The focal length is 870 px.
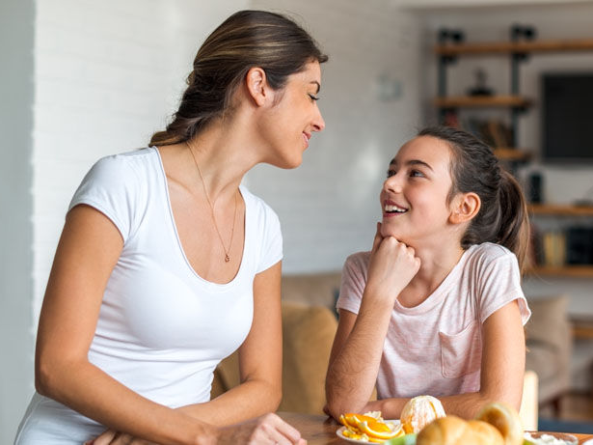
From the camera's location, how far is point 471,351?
1.59 m

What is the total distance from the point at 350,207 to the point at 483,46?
1694mm

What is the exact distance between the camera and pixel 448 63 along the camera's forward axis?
667cm

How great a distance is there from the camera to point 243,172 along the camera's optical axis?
153 cm

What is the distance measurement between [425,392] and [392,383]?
0.23ft

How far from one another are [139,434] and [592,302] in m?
5.50

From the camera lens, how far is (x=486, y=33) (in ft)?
21.4

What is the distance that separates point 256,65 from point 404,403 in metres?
0.61

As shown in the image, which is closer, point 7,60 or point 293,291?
point 7,60

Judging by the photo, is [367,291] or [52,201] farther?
[52,201]

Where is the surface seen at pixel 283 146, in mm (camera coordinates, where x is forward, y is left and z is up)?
(1482, 23, 130)

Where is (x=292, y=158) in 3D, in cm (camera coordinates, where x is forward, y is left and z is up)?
(149, 1, 11)

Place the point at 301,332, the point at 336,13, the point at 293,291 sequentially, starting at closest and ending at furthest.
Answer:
the point at 301,332 → the point at 293,291 → the point at 336,13

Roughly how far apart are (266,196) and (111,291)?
3153 millimetres

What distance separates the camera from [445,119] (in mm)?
6316

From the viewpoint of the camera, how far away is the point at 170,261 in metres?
1.37

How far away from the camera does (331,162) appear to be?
17.0ft

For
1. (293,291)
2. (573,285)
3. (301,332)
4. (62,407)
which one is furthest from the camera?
(573,285)

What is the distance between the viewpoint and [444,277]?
1657 mm

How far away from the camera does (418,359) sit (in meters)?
1.63

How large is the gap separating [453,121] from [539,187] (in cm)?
76

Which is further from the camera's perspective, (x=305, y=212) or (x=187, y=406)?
(x=305, y=212)

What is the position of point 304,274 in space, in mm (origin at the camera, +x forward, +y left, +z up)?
(4622, -41, -277)
